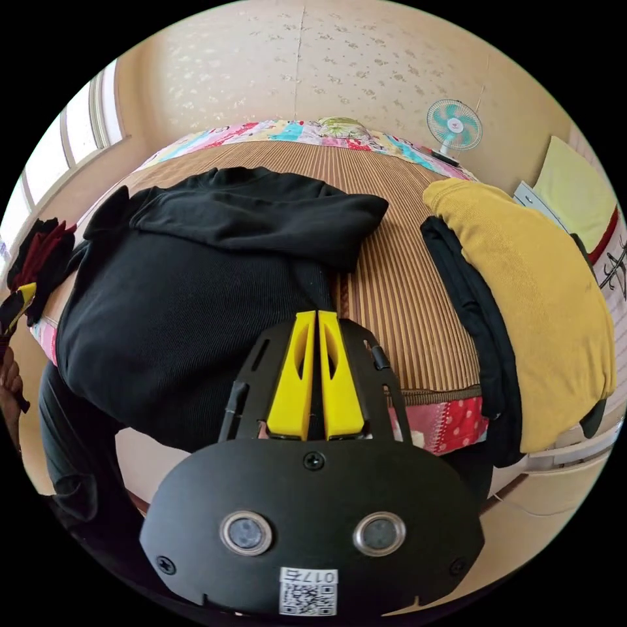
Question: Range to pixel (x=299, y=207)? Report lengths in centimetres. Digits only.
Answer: 31.2

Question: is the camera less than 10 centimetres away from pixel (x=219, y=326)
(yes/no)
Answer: No.

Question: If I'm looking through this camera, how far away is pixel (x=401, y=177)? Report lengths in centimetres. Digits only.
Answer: 53.0

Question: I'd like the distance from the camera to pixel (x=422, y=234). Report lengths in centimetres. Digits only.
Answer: 32.2

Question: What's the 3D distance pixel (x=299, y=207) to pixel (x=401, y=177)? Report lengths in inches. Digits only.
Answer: 21.2

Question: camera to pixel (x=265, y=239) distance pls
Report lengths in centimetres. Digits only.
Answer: 25.9

